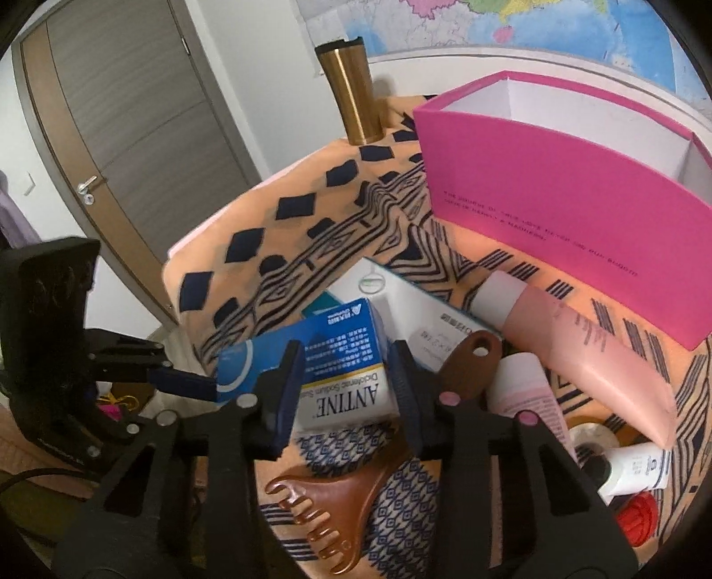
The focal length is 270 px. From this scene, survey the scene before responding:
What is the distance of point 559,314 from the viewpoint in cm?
11.2

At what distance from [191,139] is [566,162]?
140.3 cm

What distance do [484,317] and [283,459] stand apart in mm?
141

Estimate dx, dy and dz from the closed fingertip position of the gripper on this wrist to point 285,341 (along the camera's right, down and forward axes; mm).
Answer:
(-34, -3, 15)

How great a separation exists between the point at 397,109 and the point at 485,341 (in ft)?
1.604

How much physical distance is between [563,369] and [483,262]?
108mm

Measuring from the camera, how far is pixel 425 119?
173 mm

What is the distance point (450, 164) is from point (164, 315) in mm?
1577

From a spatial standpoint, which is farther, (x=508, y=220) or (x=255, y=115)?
(x=255, y=115)

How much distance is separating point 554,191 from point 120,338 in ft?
1.074

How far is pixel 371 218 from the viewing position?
0.270 m

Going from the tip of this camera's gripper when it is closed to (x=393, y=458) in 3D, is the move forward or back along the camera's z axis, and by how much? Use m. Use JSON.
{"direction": "back", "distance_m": 0.024}

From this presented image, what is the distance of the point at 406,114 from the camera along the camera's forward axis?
0.433 metres

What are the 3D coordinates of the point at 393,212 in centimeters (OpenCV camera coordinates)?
(4.3, -6.0, 23.8)

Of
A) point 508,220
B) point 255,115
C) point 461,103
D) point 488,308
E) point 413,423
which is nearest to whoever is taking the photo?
point 413,423

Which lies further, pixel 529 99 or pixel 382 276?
pixel 529 99

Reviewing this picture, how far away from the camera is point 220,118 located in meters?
1.072

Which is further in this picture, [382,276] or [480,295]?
[382,276]

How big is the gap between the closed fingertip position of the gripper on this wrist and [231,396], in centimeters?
7.6

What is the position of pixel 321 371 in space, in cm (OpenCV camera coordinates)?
(-1.1, 4.4, 12.5)

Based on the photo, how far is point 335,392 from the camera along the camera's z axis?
0.117m

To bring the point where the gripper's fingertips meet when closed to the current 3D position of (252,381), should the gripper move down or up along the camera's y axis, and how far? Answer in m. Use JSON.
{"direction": "down", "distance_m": 0.020}

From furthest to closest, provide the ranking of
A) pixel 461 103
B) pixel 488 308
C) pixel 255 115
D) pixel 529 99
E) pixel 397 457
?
1. pixel 255 115
2. pixel 529 99
3. pixel 461 103
4. pixel 488 308
5. pixel 397 457

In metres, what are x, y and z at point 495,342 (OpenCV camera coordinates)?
(0.070, 0.029, 0.112)

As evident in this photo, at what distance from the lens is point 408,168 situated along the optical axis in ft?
1.082

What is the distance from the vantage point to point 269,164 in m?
1.295

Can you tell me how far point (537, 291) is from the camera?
128 millimetres
